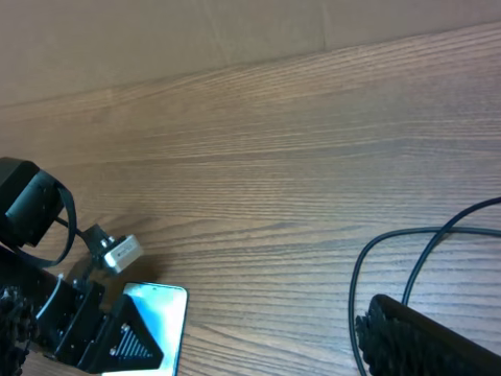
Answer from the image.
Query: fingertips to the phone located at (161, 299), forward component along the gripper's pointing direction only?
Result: 22.7 centimeters along the approach axis.
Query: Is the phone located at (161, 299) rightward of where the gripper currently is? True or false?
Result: false
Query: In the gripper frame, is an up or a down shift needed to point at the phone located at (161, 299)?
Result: Go down.
